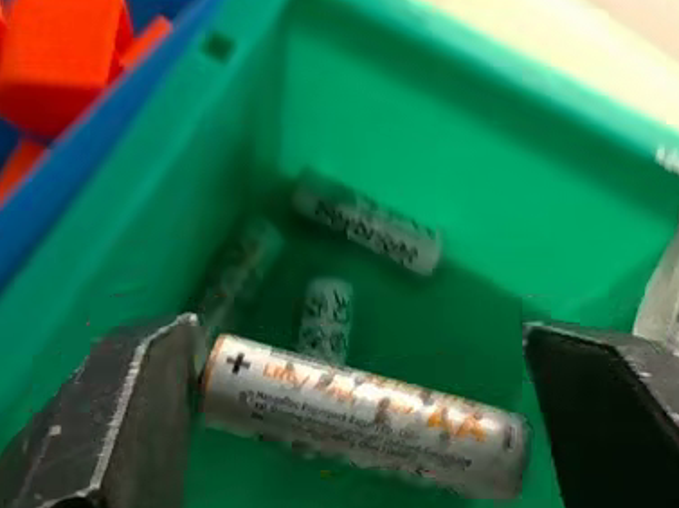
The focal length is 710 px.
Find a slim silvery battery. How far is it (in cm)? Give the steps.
Location: (364, 418)
Endpoints: (203, 376), (526, 464)
Span in the image = √((526 - 203)² + (464 - 376)²) = 335 px
Actual span ≈ 5.1 cm
Distance from the camera = focal length × actual span / span in the image = 710 × 5.1 / 335 = 10.8 cm
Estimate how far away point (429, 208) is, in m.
0.20
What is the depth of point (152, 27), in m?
0.19
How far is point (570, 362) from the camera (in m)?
0.10
